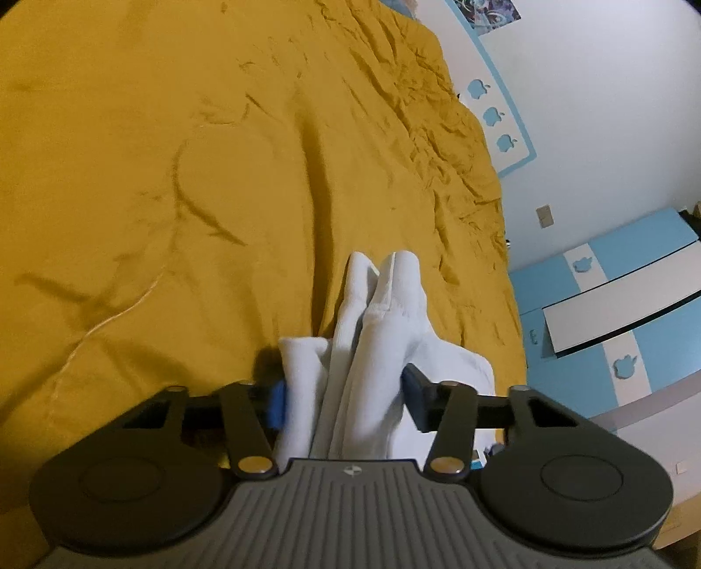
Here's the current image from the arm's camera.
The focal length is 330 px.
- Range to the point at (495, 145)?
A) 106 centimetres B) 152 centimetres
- B
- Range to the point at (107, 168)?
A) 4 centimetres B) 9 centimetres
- B
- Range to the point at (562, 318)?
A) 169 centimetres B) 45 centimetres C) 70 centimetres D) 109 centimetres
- A
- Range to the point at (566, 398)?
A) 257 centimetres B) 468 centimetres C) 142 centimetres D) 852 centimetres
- C
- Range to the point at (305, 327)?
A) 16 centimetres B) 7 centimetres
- A
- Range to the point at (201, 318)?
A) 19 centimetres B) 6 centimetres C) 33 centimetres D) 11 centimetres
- D
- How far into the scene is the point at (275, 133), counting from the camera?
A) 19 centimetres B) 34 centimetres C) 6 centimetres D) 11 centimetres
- A
